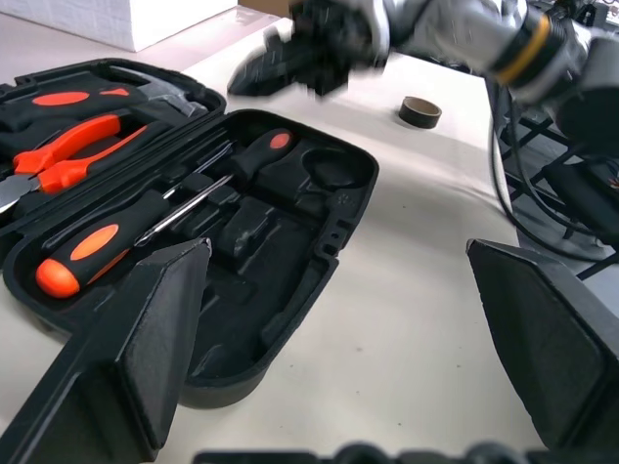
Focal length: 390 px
Query: Looking at this photo, is the spot at pixel (127,236) farther from the camera than the spot at pixel (471,34)? Reply YES or NO.
Result: NO
Query: Out of the spot at pixel (214,285) and the spot at pixel (560,402), which one is the farther away?
Result: spot at pixel (214,285)
Query: Is the spot at pixel (194,318) further away from the camera than the spot at pixel (197,99)? Reply YES or NO.
Result: NO
Query: Calculate the distance from the spot at pixel (194,318) to the spot at pixel (12,262). (Unit: centimetres) Roughly is fine. Leave out the unit.
Result: 14
Query: Could you check if the spot at pixel (12,262) is closer to the camera than 9.6cm? Reply YES or NO.
Result: NO
